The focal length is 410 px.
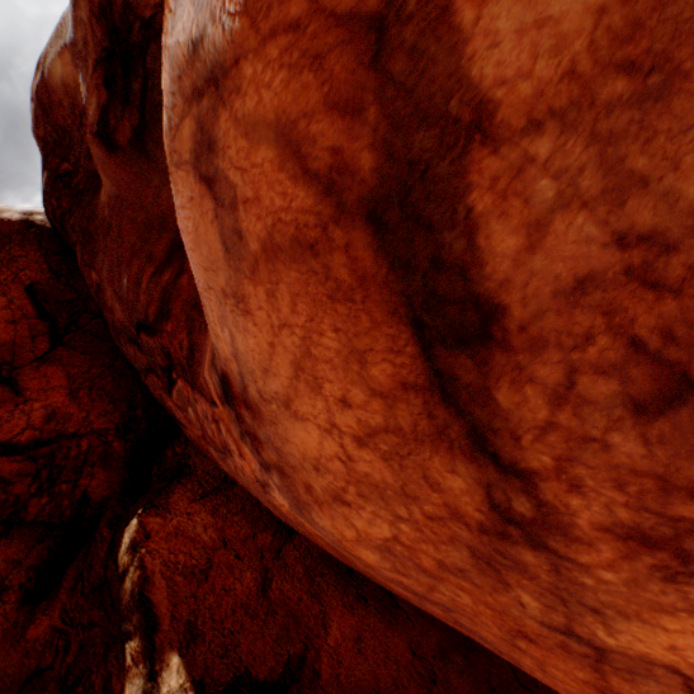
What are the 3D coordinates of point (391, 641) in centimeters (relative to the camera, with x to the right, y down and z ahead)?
(82, 552, 779)

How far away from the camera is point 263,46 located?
8.38 ft

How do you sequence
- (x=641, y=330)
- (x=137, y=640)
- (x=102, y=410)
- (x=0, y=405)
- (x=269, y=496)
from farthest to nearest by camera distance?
(x=102, y=410) → (x=0, y=405) → (x=137, y=640) → (x=269, y=496) → (x=641, y=330)

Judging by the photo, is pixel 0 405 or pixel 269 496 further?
pixel 0 405

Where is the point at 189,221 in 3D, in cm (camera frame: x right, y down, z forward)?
(-144, -115, 363)

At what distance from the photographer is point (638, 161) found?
2.07 metres

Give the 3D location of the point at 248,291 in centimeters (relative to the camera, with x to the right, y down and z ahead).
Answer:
(-82, -46, 331)

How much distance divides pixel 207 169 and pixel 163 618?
8.38 metres

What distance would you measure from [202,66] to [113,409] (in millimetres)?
11605

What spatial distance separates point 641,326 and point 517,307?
0.55m

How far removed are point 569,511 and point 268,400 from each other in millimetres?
2511

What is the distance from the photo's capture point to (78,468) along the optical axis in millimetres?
10975

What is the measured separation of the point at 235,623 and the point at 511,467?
7753 millimetres

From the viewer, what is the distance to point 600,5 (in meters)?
2.20

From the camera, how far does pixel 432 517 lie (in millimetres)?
3179

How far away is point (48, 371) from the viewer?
11.3 meters

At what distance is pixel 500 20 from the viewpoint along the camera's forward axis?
7.24 feet

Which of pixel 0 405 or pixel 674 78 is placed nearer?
pixel 674 78

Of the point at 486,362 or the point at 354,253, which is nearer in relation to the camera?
the point at 486,362

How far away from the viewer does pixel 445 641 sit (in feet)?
26.4

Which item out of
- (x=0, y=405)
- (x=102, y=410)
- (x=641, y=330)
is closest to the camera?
(x=641, y=330)

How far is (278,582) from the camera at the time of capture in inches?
328

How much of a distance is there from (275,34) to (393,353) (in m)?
2.14
